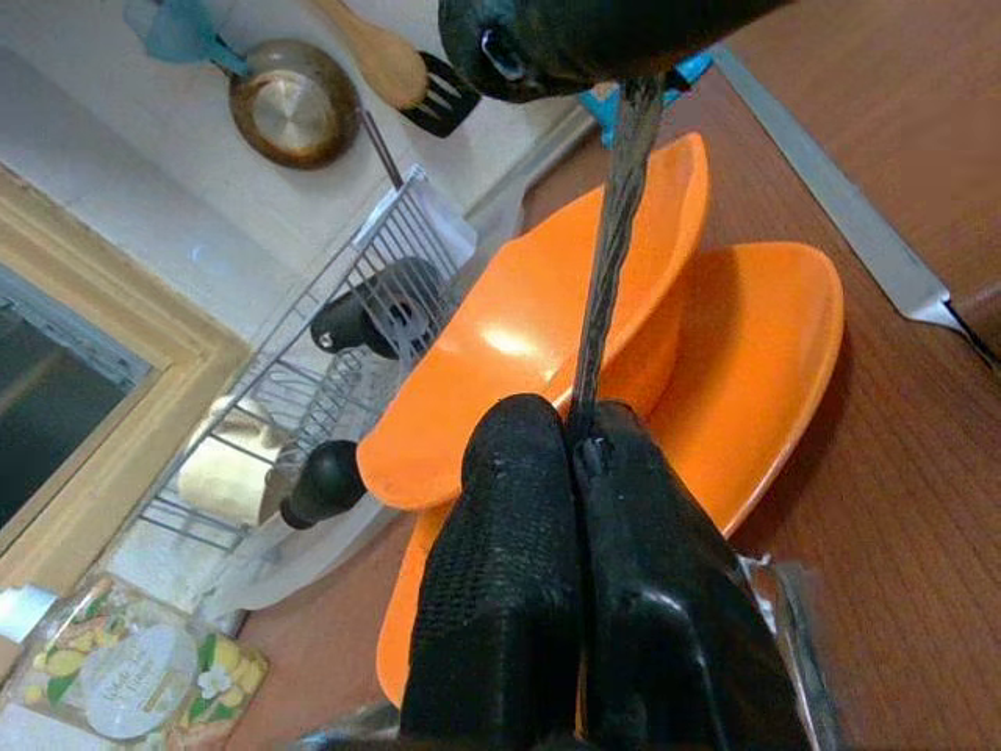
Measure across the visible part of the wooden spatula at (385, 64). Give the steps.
Real span ~ 6.0 cm
Edge pixels: (370, 86), (404, 40)
Span in the image = sqrt((404 - 370)**2 + (86 - 40)**2) = 57 px
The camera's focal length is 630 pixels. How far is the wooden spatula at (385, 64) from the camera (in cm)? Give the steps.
Depth = focal length * real span / span in the image = 630 * 6.0 / 57 = 66.3 cm
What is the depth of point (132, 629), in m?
0.378
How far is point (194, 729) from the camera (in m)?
0.383
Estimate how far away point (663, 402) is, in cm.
25.0
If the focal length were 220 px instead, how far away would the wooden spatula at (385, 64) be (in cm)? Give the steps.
Depth = focal length * real span / span in the image = 220 * 6.0 / 57 = 23.2 cm
